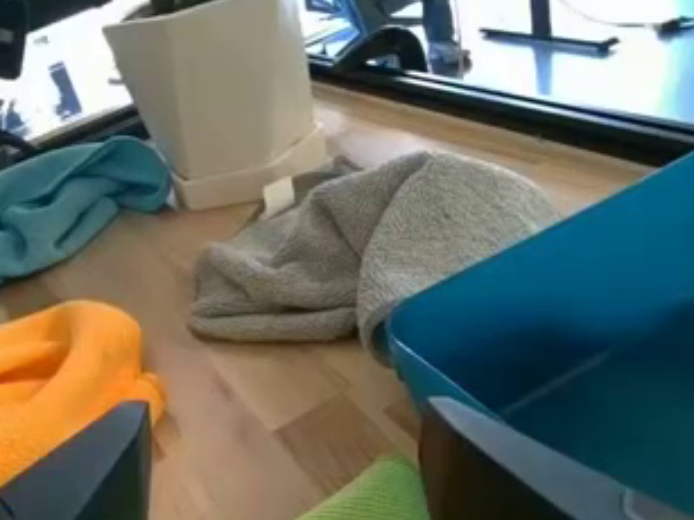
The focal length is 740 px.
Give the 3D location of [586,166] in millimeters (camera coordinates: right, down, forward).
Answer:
(145, -57, 492)

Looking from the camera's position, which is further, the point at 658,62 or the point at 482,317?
the point at 658,62

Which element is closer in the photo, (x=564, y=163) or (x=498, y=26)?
(x=564, y=163)

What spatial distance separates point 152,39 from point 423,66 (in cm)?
31.1

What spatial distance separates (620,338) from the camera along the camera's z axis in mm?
339

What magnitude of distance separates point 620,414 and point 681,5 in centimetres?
368.7

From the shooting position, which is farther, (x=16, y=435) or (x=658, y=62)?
(x=658, y=62)

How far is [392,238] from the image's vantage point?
36.0cm

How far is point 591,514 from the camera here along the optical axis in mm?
73

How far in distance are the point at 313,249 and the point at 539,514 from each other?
0.327 meters

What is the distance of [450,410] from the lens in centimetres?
10.2

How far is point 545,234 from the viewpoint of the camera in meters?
0.302

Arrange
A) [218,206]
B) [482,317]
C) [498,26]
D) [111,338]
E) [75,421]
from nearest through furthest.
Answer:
1. [482,317]
2. [75,421]
3. [111,338]
4. [218,206]
5. [498,26]

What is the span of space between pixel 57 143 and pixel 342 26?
2.576 meters

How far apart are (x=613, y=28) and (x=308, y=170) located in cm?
334.8

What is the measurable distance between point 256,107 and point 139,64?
88 mm

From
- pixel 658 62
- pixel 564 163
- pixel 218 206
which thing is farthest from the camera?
pixel 658 62

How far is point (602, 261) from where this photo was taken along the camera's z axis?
1.053 feet

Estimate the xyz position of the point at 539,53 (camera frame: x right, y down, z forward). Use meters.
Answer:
(0.834, -0.924, 3.550)

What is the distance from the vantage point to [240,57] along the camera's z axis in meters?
0.503

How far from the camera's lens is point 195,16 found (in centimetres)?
47.6

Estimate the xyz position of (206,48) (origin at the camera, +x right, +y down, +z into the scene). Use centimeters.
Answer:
(-9.6, -14.2, 49.1)

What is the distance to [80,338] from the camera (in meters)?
0.367
